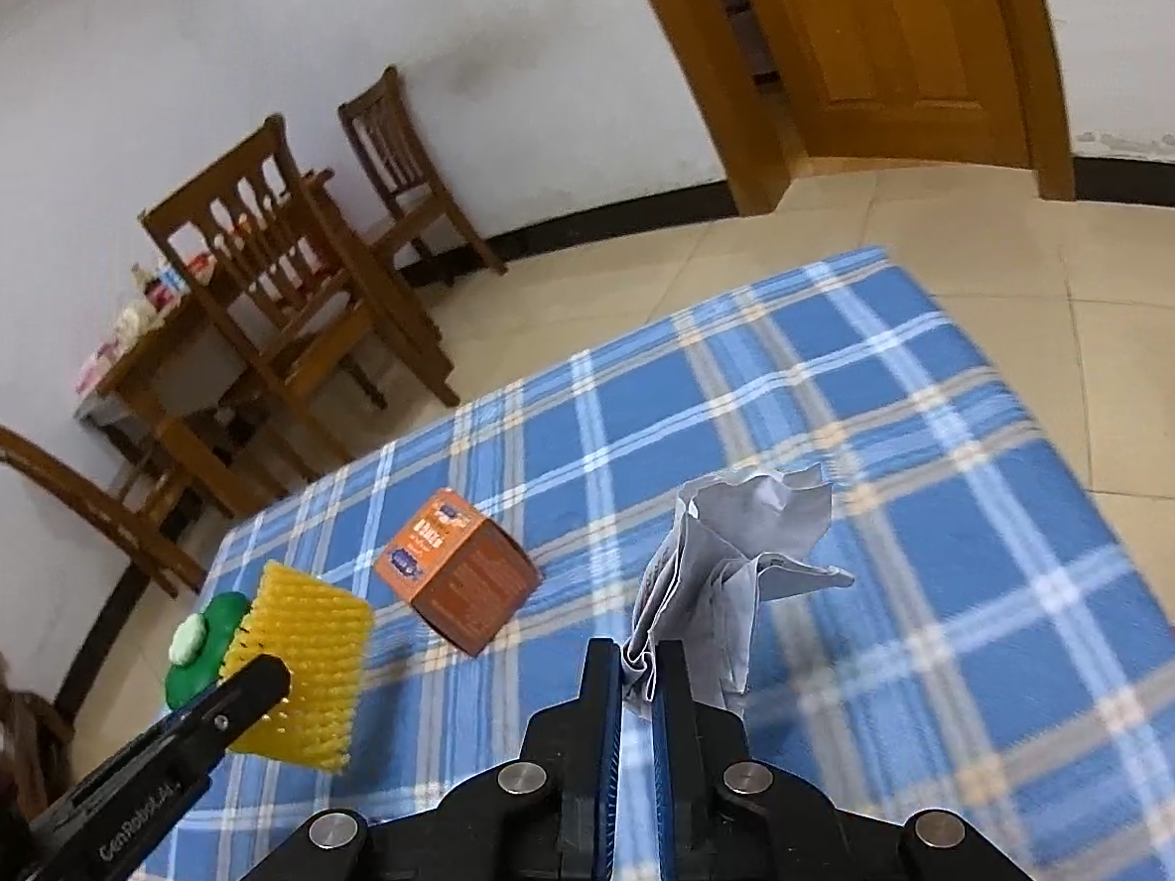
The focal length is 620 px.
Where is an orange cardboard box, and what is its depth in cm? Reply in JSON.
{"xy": [453, 561], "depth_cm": 23.0}
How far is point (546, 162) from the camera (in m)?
1.791
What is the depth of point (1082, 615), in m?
0.154
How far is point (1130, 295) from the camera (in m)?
0.893
